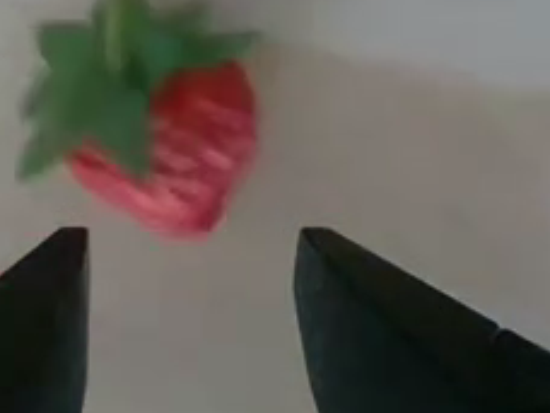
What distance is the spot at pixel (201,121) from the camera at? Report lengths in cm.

12.6 cm

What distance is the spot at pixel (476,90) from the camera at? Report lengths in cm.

14.1 cm

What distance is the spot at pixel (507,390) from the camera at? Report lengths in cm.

6.9 cm

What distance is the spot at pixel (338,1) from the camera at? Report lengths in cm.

13.7 cm

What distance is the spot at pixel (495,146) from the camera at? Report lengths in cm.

14.4 cm

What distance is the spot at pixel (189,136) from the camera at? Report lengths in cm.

12.6 cm

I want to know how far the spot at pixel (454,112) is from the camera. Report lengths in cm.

14.2 cm

